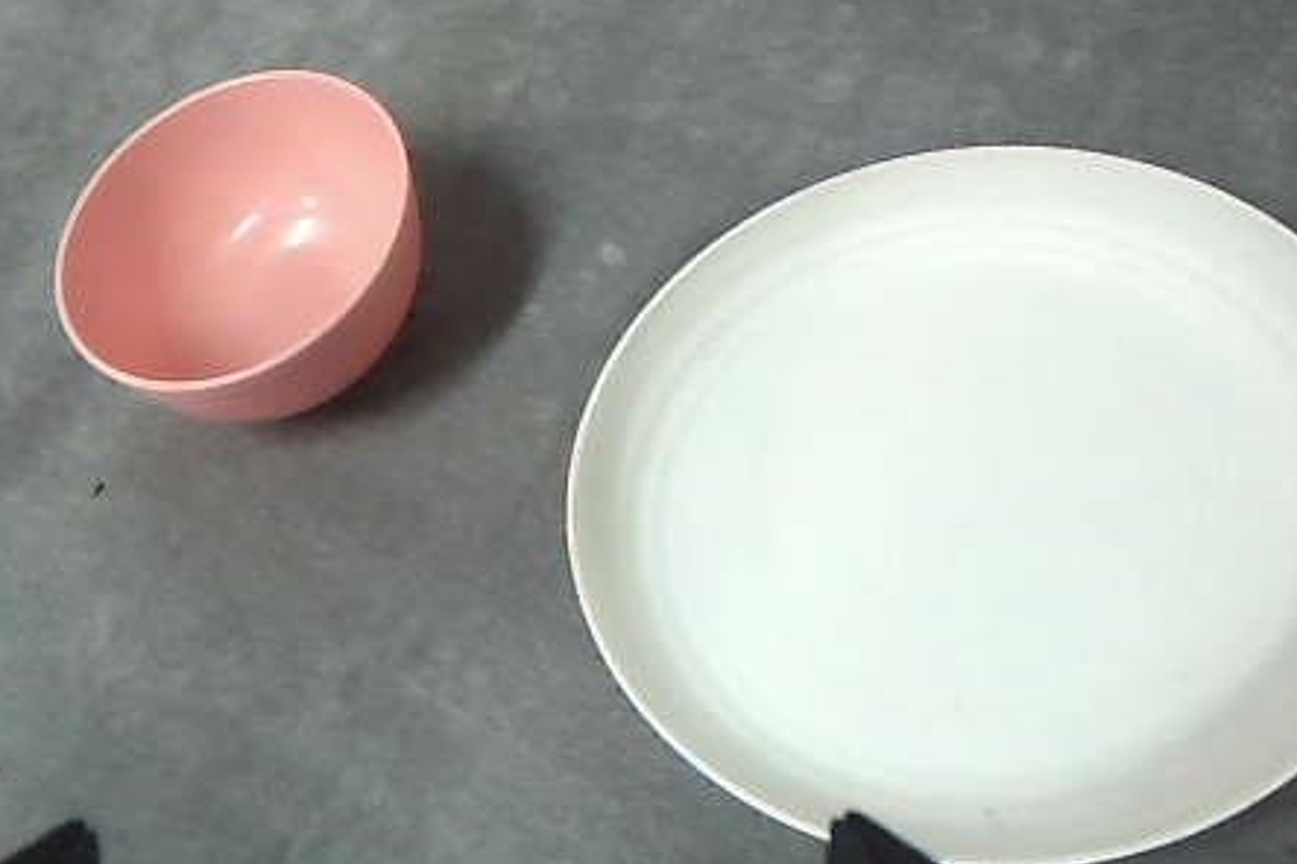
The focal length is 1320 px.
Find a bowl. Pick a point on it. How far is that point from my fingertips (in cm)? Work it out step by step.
Where the fingertips would meet: at (473, 860), depth: about 12.3 cm
Bowl: at (241, 247), depth: about 45.9 cm
Forward = object depth - fingertip depth = 45.9 - 12.3 = 33.6 cm
Right of the fingertips: about -7.8 cm
Down from the fingertips: about -13.3 cm
Total distance = sqrt(forward^2 + right^2 + down^2) = sqrt(33.6^2 + (-7.8)^2 + (-13.3)^2) = 37.0 cm
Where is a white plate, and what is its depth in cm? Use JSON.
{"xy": [976, 487], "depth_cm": 34.9}
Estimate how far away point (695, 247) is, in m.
0.415
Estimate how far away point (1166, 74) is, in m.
0.388
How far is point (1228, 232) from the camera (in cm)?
33.9
